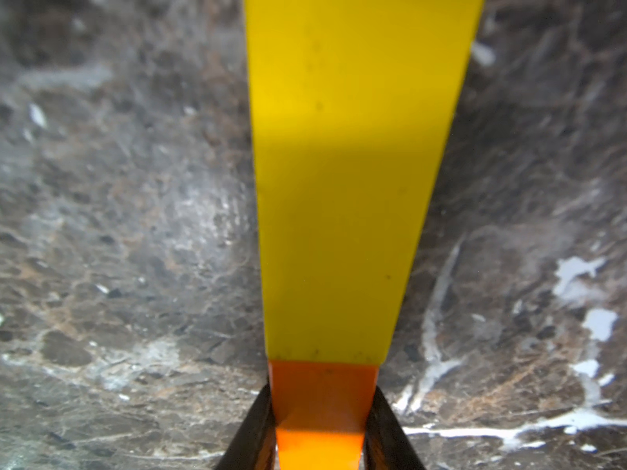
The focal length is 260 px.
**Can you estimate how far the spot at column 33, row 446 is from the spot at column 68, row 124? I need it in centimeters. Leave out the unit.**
15.0

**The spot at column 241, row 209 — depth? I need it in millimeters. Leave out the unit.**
62

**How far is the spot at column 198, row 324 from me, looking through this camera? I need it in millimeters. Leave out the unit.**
80

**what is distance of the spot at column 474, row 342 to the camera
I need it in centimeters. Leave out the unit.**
8.1

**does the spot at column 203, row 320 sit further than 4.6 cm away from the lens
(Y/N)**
Y.

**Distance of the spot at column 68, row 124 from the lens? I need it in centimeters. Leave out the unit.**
5.5

